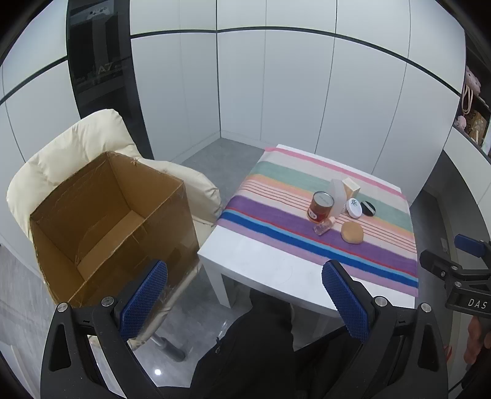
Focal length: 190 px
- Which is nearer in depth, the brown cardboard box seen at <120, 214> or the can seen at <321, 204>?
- The can
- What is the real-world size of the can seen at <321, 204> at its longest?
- 7.6 cm
